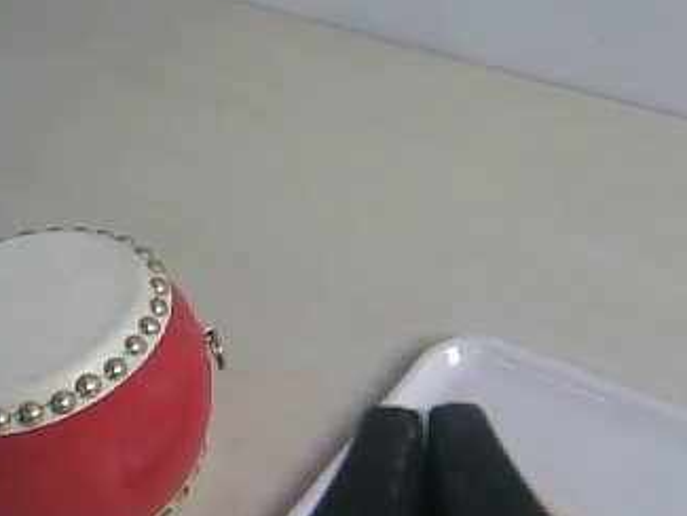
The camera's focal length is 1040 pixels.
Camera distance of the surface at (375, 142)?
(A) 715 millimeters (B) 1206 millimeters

A

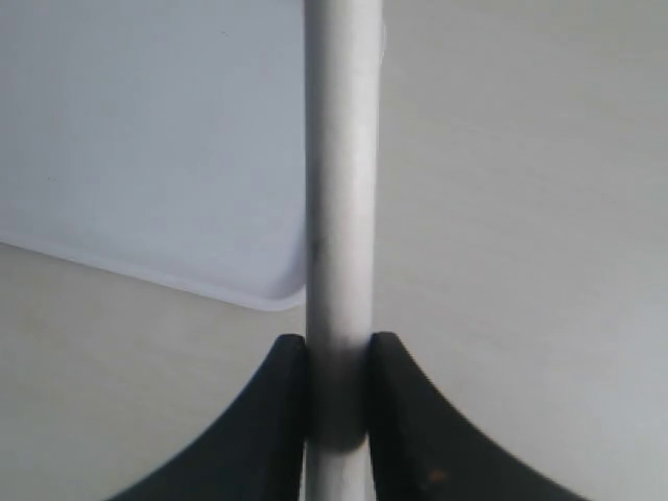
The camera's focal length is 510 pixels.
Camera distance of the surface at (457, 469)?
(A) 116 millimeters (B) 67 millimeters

B

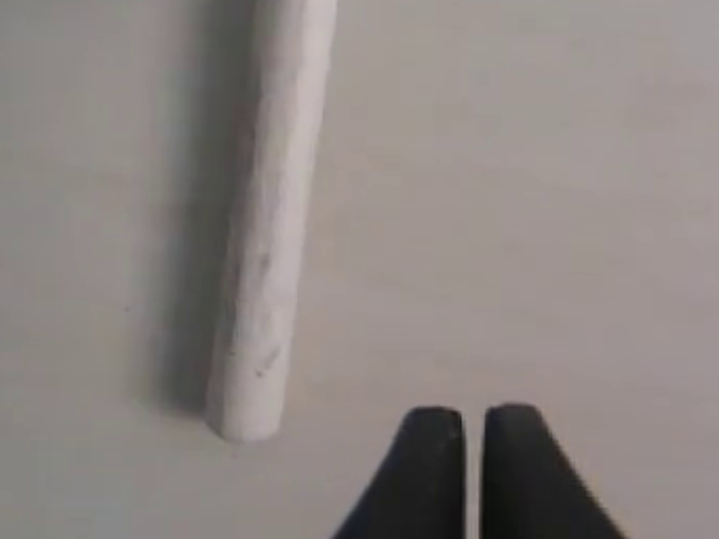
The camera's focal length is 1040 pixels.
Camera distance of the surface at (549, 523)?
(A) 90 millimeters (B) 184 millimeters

A

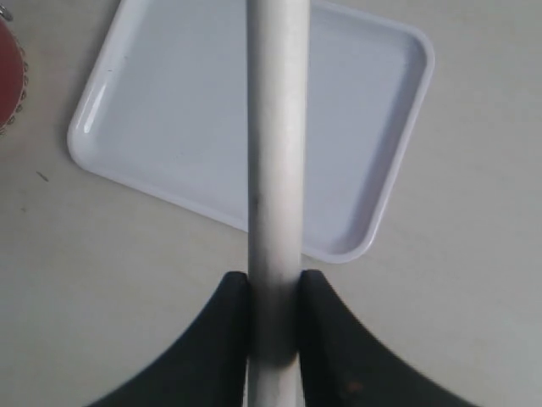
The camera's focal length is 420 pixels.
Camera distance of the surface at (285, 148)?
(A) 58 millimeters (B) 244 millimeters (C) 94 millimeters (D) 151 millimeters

C

